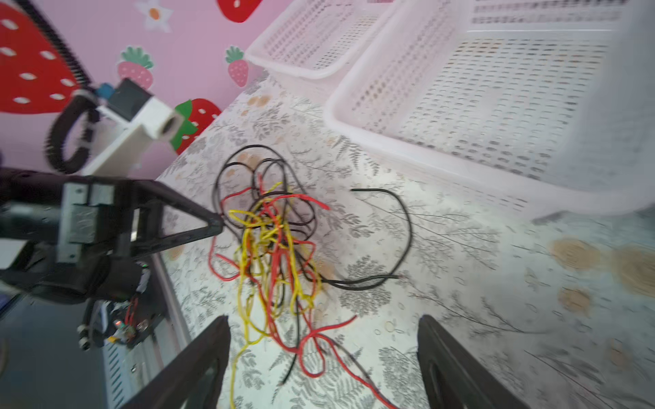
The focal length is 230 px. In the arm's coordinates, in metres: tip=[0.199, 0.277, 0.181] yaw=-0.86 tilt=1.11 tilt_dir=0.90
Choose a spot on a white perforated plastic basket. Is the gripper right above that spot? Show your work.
White perforated plastic basket: at (499, 95)
Spot straight below the gripper: (384, 351)
Error right in the image ≈ 0.196 m
Error up in the image ≈ 0.263 m
Image right, in the arm's axes = (cos(yaw), sin(yaw)) = (cos(-0.86), sin(-0.86)) = (0.652, -0.758)
Image up, in the arm's axes = (-sin(yaw), cos(yaw)) = (0.758, 0.652)
Move = error right × image right + error up × image up = 0.196 × (0.652, -0.758) + 0.263 × (0.758, 0.652) = (0.327, 0.023) m
New position = tip + move = (0.199, 0.277) + (0.327, 0.023) = (0.526, 0.300) m
Length of the move = √(0.327² + 0.023²) = 0.328 m
Lined up (within 0.02 m)? 0.328 ≥ 0.02, so no
